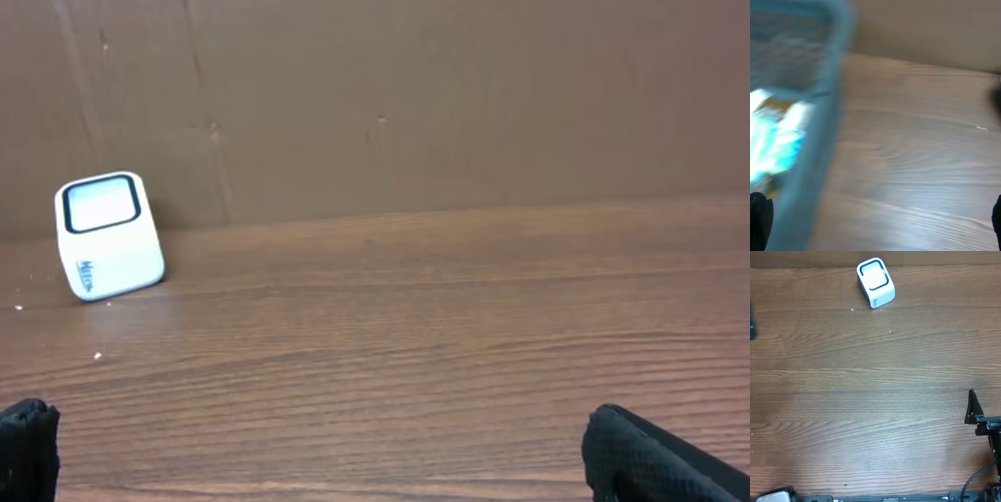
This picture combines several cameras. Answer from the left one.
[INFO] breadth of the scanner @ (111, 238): 0.089m
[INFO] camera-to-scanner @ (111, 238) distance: 0.500m
